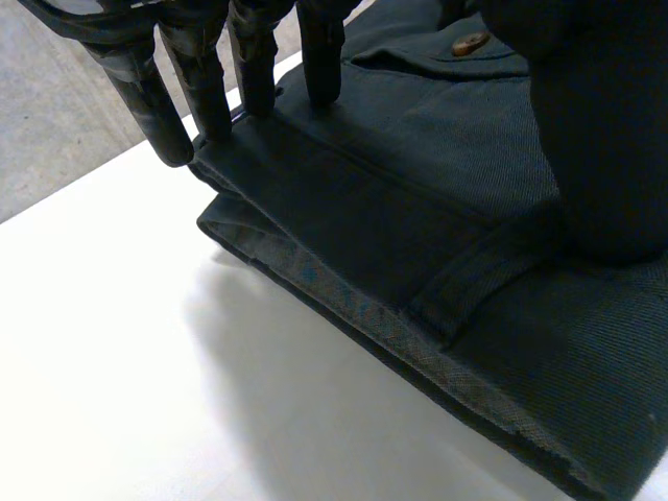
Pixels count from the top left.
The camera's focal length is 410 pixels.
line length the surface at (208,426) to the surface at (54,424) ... 11.2 centimeters.
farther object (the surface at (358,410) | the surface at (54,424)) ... The surface at (54,424).
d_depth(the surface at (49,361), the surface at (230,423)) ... 6.5 centimeters.
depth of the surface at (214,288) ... 32.5 centimeters.
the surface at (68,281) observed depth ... 37.0 centimeters.
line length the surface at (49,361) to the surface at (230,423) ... 16.8 centimeters.
